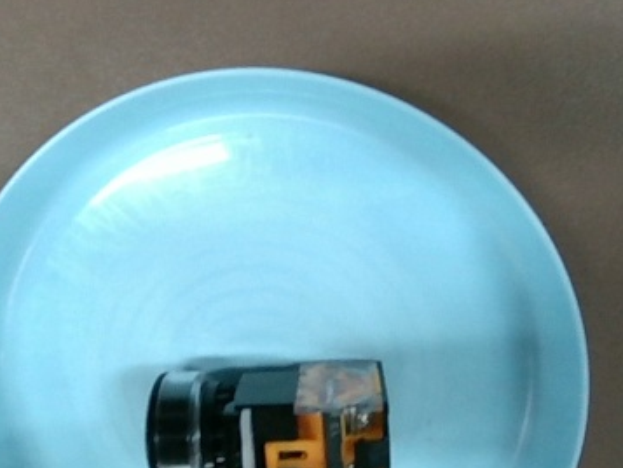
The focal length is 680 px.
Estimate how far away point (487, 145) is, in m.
0.192
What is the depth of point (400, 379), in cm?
20.5
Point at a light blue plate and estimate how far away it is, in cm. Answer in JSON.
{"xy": [264, 213], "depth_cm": 19.7}
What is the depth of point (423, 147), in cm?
17.9
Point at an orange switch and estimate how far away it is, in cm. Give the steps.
Position in the image: (273, 430)
Edge pixels: (146, 439), (389, 430)
Span in pixels = √((389 - 146)² + (439 - 430)²) = 243 px
True span ≈ 6.5 cm
Distance = focal length · true span / span in pixels = 680 · 6.5 / 243 = 18.2 cm
